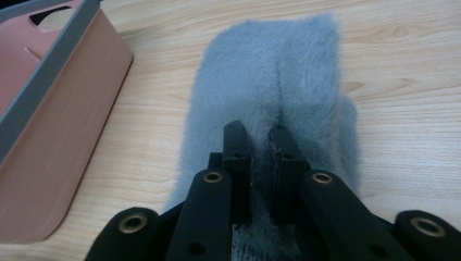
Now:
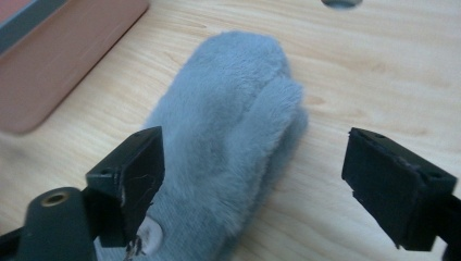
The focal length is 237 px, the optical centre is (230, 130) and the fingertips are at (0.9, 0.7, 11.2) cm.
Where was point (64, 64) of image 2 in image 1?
[71, 143]
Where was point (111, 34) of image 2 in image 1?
[107, 95]
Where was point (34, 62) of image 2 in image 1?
[41, 153]
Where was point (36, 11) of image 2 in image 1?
[29, 99]
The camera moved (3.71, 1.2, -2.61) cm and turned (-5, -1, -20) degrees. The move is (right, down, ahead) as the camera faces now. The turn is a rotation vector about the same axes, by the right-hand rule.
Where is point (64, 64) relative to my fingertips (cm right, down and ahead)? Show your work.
Match in image 1: (71, 143)
Lens distortion: small
With the camera's turn undone = (71, 143) rotated by (5, 1, 20) degrees = (84, 68)
Shift in x = 84 - 64 = 20 px
Pixels from centre = 84 - 230 = -146 px
Depth = (focal length * move right - pixels from centre * move ahead) / shift = (237 * 3.71 - (-146) * (-2.61)) / 20 = (879.27 - 381.06) / 20 = 498.21 / 20 = 24.9 cm
Right of the camera: about -17.6 cm
Down from the camera: about -7.0 cm
From the fingertips = (right, down, depth) - fingertips = (-17.6, -7.0, 24.9) - (0.9, 0.7, 11.2) = (-18.5, -7.7, 13.7) cm
Would closing now pinch that exact spot? no
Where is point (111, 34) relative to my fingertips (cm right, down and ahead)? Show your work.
Match in image 1: (107, 95)
Lens distortion: small
With the camera's turn undone = (107, 95) rotated by (5, 1, 20) degrees = (132, 34)
Shift in x = 132 - 111 = 21 px
Pixels from centre = 132 - 230 = -98 px
Depth = (focal length * move right - pixels from centre * move ahead) / shift = (237 * 3.71 - (-98) * (-2.61)) / 21 = (879.27 - 255.78) / 21 = 623.49 / 21 = 29.7 cm
Right of the camera = (x - centre x) * depth / focal length = (111 - 230) * 29.7 / 237 = -14.9 cm
Down from the camera = (y - centre y) * depth / focal length = (34 - 130) * 29.7 / 237 = -12.0 cm
From the fingertips = (right, down, depth) - fingertips = (-14.9, -12.0, 29.7) - (0.9, 0.7, 11.2) = (-15.8, -12.7, 18.5) cm
Would closing now pinch that exact spot? no
